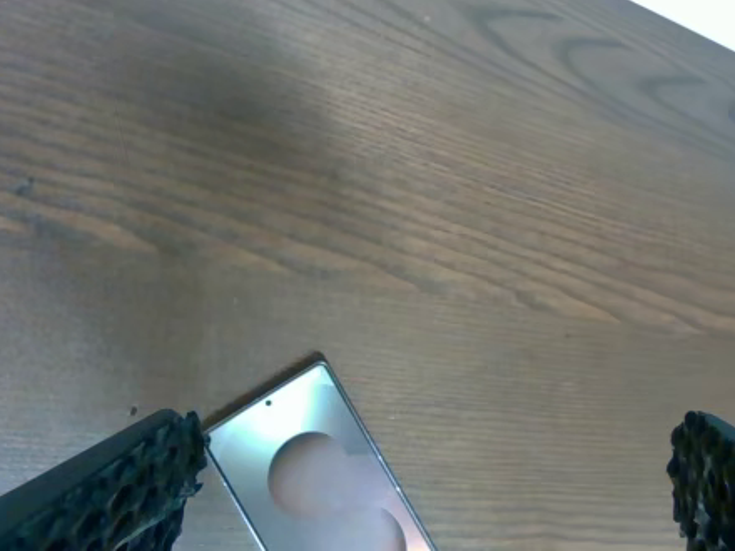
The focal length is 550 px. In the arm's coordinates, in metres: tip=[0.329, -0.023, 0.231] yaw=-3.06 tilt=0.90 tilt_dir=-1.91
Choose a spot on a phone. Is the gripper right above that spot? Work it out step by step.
Phone: pixel (298, 461)
Where the gripper would land: (236, 438)
Gap right in the image ≈ 0.035 m
Gap up in the image ≈ -0.012 m
Image right, in the arm's axes = (cos(yaw), sin(yaw)) = (cos(-3.06), sin(-3.06)) = (-0.997, -0.082)
Image up, in the arm's axes = (-sin(yaw), cos(yaw)) = (0.082, -0.997)
Move = gap right × image right + gap up × image up = 0.035 × (-0.997, -0.082) + (-0.012) × (0.082, -0.997) = (-0.036, 0.009) m
New position = tip + move = (0.329, -0.023) + (-0.036, 0.009) = (0.293, -0.014) m
Length of the move = √((-0.036)² + 0.009²) = 0.037 m
Lined up (within 0.02 m)? 0.037 ≥ 0.02, so no
